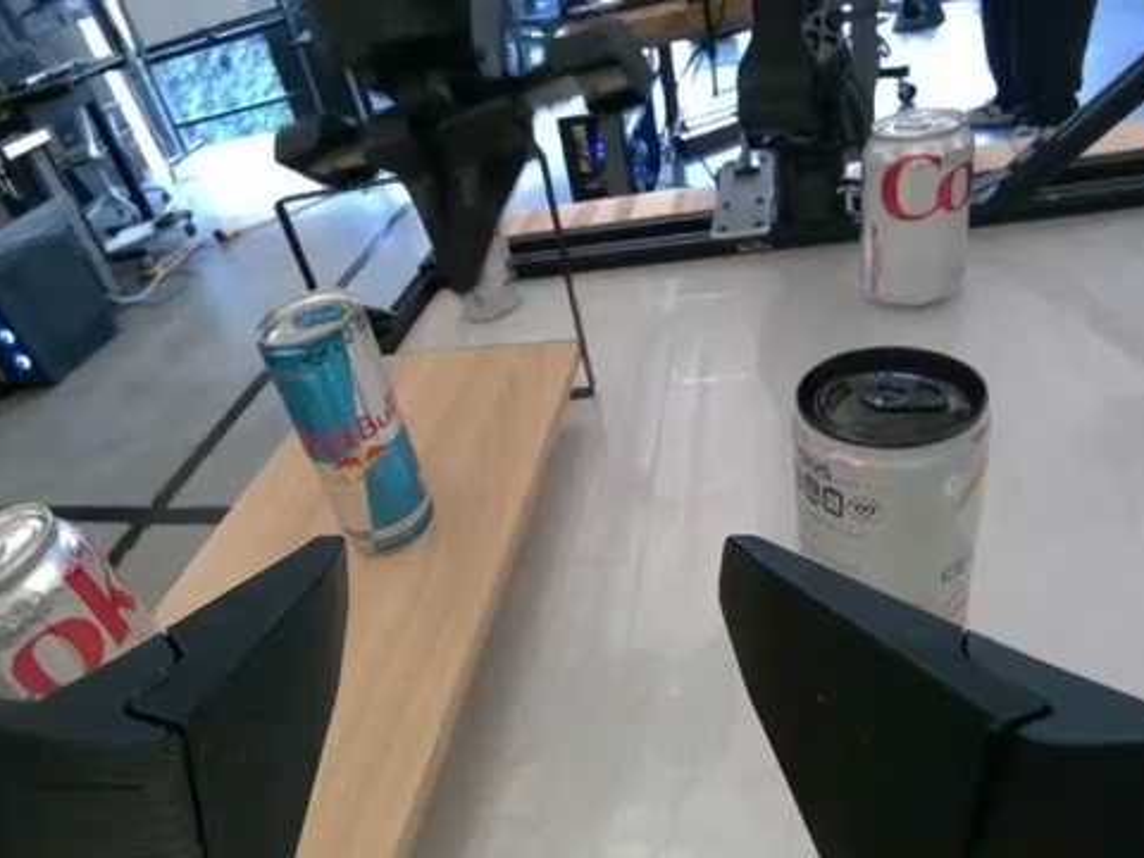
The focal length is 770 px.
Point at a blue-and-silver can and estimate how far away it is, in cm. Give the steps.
Location: (320, 349)
Edge pixels: (301, 441), (394, 404)
Size in pixels = √((394 − 301)² + (441 − 404)²) = 100 px
True size ≈ 5.0 cm
Distance from the camera = focal length × true size / size in pixels = 770 × 5.0 / 100 = 38.5 cm
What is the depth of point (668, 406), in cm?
54.2
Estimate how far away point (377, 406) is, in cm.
38.5
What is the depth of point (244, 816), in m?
0.071
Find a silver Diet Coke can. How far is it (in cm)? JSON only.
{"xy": [34, 611], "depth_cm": 29.6}
